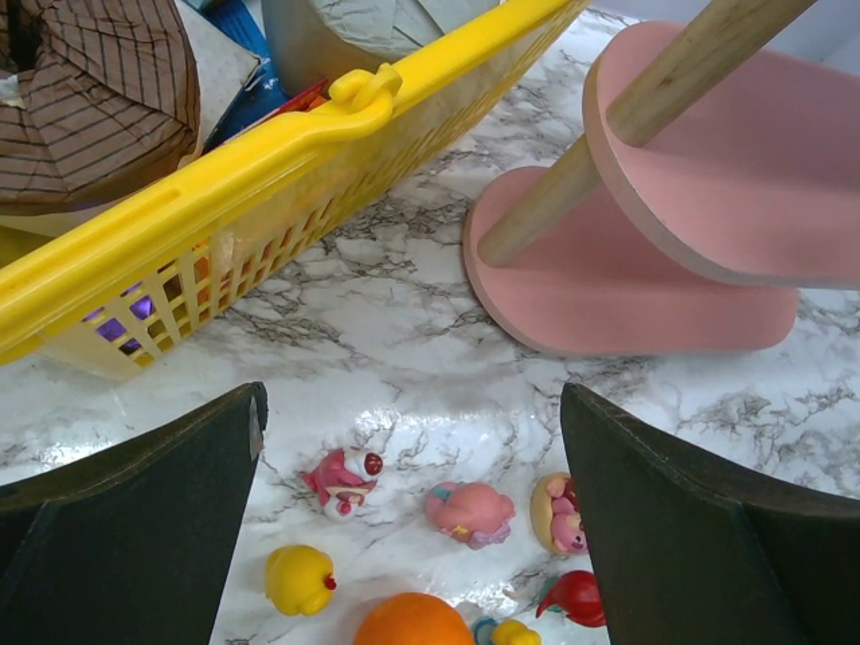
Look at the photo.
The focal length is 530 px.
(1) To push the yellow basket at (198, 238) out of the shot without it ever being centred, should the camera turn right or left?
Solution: Right
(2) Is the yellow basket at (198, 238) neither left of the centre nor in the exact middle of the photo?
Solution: No
